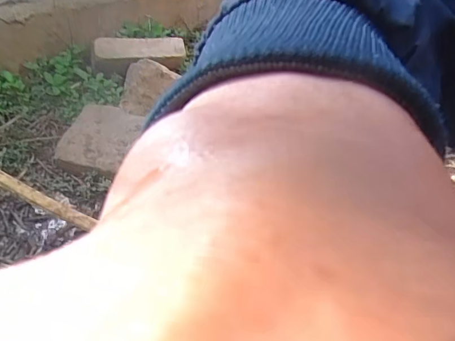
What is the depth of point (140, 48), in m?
1.210
